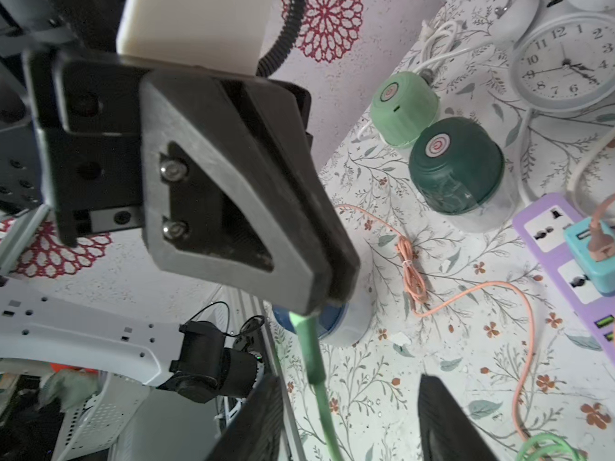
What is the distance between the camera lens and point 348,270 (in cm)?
9.2

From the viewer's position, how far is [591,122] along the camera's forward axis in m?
0.286

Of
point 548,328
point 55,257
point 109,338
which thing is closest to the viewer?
point 548,328

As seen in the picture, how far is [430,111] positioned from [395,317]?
24.8 centimetres

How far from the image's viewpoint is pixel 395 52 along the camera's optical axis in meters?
0.670

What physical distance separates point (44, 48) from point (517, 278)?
0.356 metres

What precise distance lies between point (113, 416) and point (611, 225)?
0.985 meters

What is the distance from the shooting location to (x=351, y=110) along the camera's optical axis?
0.705 meters

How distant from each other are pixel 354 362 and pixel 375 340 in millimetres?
40

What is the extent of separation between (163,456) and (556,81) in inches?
33.53

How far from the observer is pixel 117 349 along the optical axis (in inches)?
15.98

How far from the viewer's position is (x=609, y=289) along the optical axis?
0.195 meters

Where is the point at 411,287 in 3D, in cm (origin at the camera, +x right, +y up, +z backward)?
(12.4, -6.2, -35.5)

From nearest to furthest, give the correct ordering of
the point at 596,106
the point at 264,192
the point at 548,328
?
the point at 264,192
the point at 548,328
the point at 596,106

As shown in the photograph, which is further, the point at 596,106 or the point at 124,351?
the point at 124,351

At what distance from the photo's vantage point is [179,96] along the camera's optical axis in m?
0.099

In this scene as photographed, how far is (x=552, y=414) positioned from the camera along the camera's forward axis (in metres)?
0.229

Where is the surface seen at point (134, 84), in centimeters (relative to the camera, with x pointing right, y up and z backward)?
(-5.3, 4.3, -10.4)

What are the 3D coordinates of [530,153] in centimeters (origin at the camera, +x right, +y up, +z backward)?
(26.0, 8.3, -32.6)

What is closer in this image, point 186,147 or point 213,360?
point 186,147

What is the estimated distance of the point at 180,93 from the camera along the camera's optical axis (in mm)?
100

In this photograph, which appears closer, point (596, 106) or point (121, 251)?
point (596, 106)

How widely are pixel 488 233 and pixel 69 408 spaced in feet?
3.495
